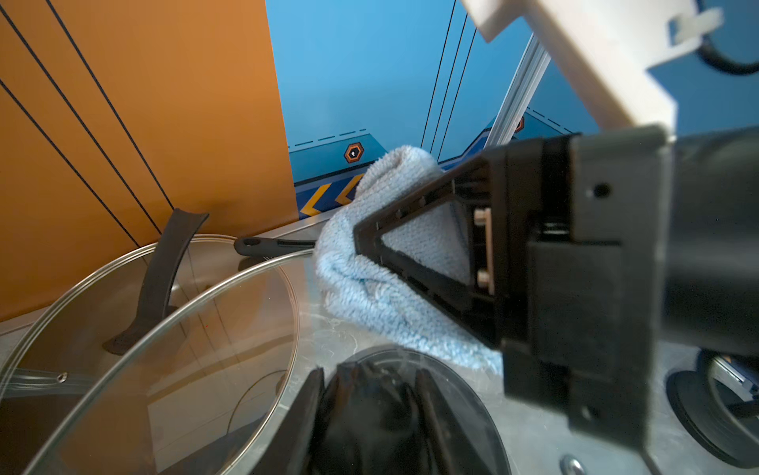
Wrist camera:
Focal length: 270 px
Because of the black pan handle located at (154, 309), which side of the frame is the risky lane, left or right? -> left
Where would the black pan handle located at (154, 309) land, top or bottom, once the image is given a quarter-turn counterclockwise? -> bottom
